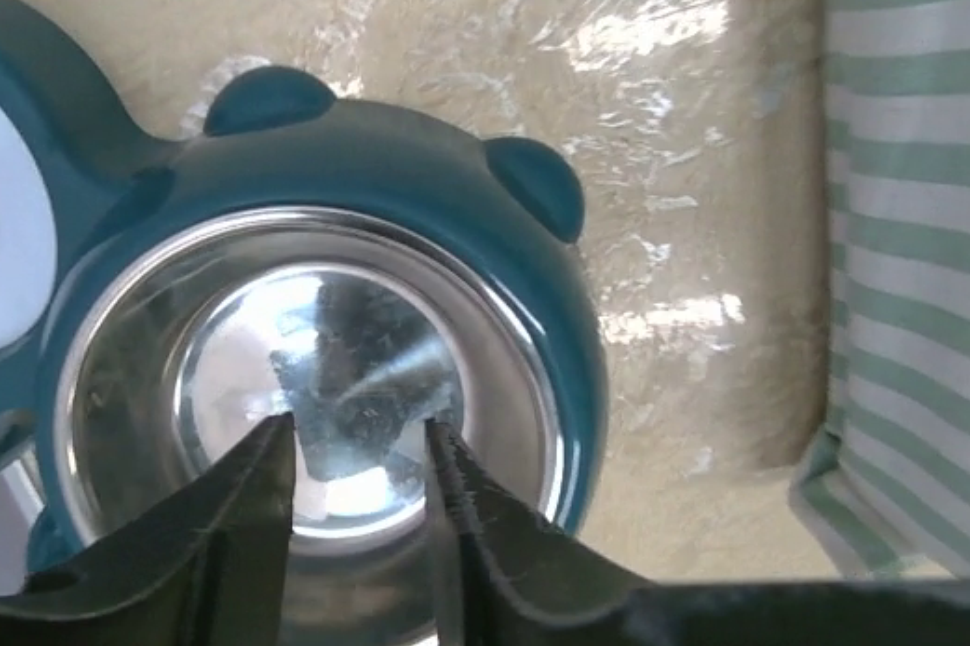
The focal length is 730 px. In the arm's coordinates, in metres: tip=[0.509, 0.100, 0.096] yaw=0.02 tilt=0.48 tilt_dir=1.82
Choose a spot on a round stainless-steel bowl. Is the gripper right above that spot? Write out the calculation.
Round stainless-steel bowl: pixel (321, 313)
Going straight down, the gripper lands at: (377, 364)
Gap right in the picture: about -0.013 m
Gap up in the picture: about 0.013 m
Picture right, in the arm's axes = (cos(yaw), sin(yaw)) = (cos(0.02), sin(0.02)) = (1.000, 0.020)
Picture up, in the arm's axes = (-sin(yaw), cos(yaw)) = (-0.020, 1.000)
Move = gap right * picture right + gap up * picture up = -0.013 * (1.000, 0.020) + 0.013 * (-0.020, 1.000) = (-0.013, 0.013) m
Target = tip + move = (0.509, 0.100) + (-0.013, 0.013) = (0.496, 0.113) m
Length of the move = sqrt((-0.013)^2 + 0.013^2) = 0.018 m
Lined up (within 0.02 m)? 0.018 < 0.02, so yes
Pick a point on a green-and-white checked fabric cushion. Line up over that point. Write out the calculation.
Green-and-white checked fabric cushion: pixel (889, 481)
Going straight down, the gripper lands at: (377, 364)
Gap right in the picture: about 0.134 m
Gap up in the picture: about -0.032 m
Picture right, in the arm's axes = (cos(yaw), sin(yaw)) = (cos(0.02), sin(0.02)) = (1.000, 0.020)
Picture up, in the arm's axes = (-sin(yaw), cos(yaw)) = (-0.020, 1.000)
Move = gap right * picture right + gap up * picture up = 0.134 * (1.000, 0.020) + (-0.032) * (-0.020, 1.000) = (0.135, -0.029) m
Target = tip + move = (0.509, 0.100) + (0.135, -0.029) = (0.644, 0.071) m
Length of the move = sqrt(0.135^2 + (-0.029)^2) = 0.138 m
Lined up before the move (within 0.02 m)? 0.138 >= 0.02, so no
